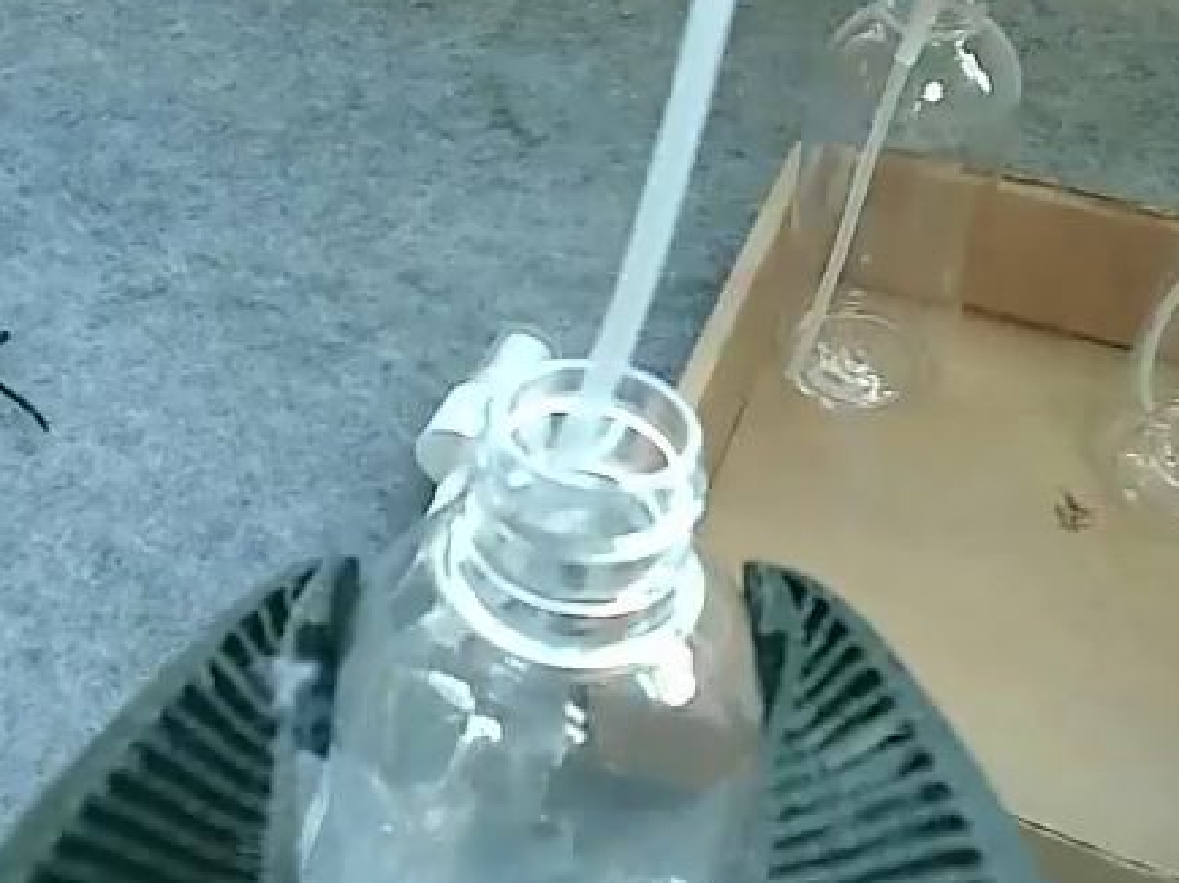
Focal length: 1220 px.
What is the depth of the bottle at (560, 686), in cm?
10.8
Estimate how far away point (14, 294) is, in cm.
33.3
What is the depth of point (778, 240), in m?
0.28
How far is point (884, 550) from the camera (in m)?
0.27
